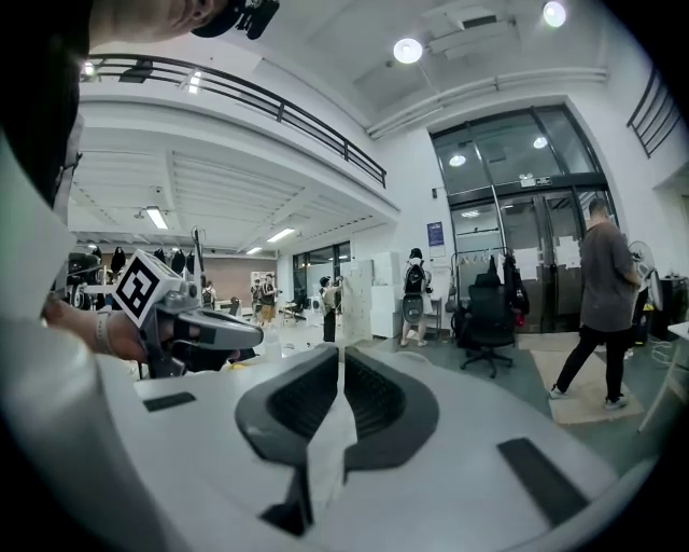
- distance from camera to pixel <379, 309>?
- 3.17 m.
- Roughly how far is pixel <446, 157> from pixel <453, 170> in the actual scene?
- 0.39 m.
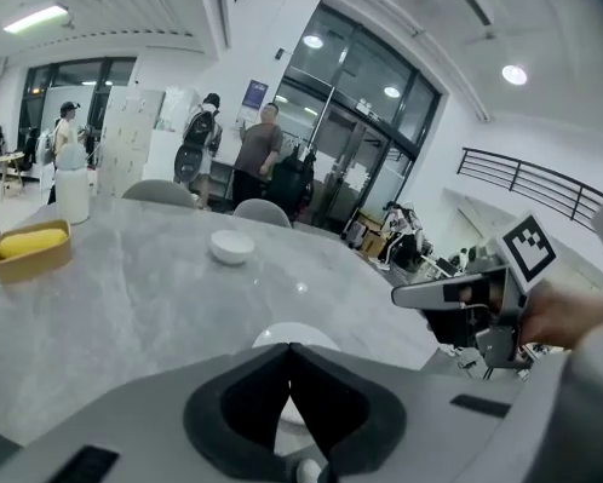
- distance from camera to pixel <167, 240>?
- 0.38 m.
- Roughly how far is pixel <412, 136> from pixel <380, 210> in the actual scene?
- 2.04 m.
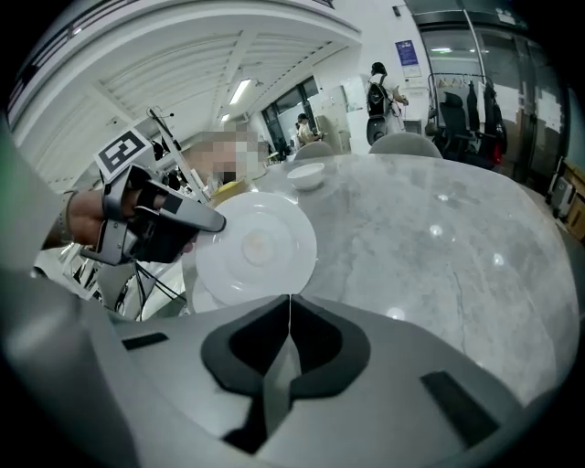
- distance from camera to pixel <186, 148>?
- 3.97 m.
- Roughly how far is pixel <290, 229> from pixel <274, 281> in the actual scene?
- 0.07 m.
